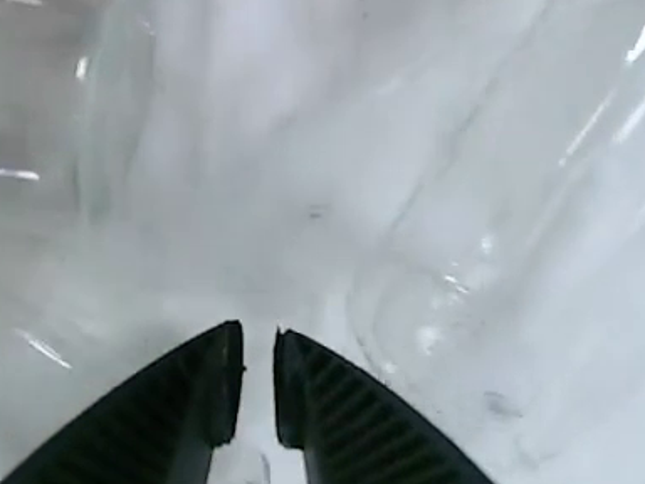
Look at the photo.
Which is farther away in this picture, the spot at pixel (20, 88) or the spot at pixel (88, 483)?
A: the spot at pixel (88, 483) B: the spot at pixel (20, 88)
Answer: B
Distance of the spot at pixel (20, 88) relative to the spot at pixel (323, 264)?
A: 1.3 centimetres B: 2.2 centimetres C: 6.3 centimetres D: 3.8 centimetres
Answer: C
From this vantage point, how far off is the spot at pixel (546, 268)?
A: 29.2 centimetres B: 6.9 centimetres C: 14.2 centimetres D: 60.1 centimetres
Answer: C
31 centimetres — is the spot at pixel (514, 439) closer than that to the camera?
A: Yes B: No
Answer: A
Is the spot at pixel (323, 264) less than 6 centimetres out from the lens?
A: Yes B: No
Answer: B
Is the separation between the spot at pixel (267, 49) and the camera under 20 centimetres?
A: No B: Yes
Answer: B
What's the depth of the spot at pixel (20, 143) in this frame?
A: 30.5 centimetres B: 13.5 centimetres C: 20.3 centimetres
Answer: B
